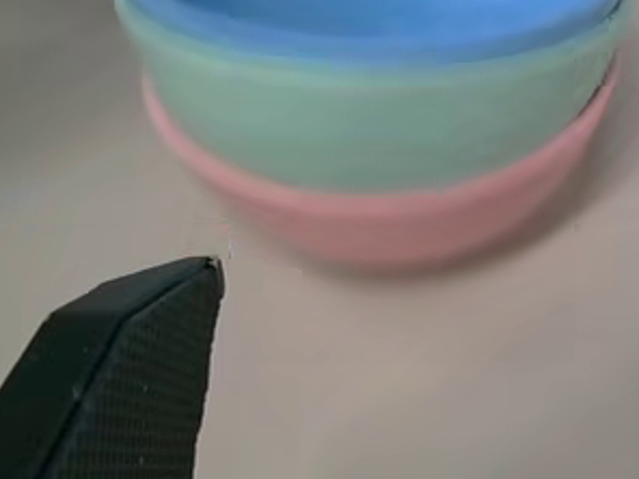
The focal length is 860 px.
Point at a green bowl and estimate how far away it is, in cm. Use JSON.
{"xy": [303, 124], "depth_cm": 19.0}
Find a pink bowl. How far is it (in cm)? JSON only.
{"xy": [424, 227], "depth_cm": 20.9}
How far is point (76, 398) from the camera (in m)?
0.066
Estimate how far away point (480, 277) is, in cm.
24.5
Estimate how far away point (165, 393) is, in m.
0.082
